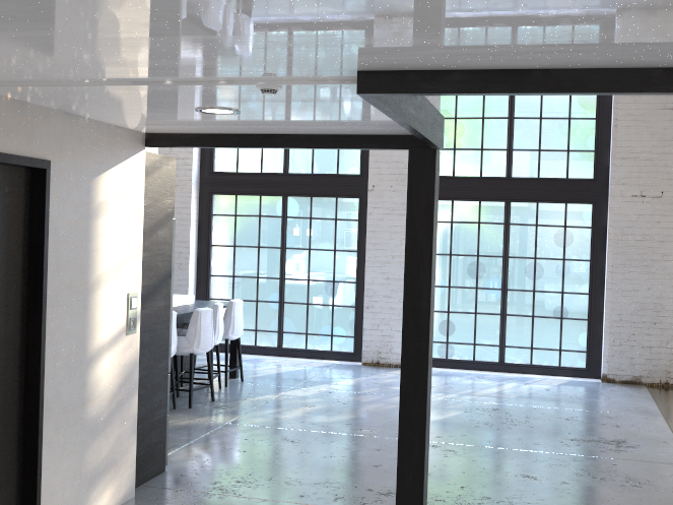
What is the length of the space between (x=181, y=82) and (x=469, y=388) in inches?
288

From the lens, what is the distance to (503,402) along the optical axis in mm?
9414

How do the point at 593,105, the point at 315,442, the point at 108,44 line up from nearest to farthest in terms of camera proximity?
the point at 108,44, the point at 315,442, the point at 593,105

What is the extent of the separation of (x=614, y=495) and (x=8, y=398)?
157 inches

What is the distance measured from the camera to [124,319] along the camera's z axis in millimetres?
5445

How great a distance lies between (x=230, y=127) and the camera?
5154 mm

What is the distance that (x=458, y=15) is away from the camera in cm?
239

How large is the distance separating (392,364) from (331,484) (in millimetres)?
5640

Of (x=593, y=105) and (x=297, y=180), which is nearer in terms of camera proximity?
(x=593, y=105)

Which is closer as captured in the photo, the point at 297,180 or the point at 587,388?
the point at 587,388

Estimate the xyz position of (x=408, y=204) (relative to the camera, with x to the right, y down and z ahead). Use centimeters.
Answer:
(41, -27, 509)

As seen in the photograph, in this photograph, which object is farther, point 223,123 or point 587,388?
point 587,388

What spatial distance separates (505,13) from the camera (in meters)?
2.35

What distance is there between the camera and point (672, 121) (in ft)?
35.5

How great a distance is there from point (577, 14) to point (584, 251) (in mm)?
9437

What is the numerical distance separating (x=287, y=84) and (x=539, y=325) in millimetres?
8668

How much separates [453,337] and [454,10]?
9.72m

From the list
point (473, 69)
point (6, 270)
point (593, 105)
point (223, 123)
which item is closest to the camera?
point (473, 69)

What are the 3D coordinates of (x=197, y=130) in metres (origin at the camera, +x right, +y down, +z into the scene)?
(-0.83, -0.73, 5.37)

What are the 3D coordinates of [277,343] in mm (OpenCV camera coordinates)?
(-812, 1259, 12410)

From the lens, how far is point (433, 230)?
5.07m

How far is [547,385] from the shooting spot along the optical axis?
10653 mm

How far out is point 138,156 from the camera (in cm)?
554
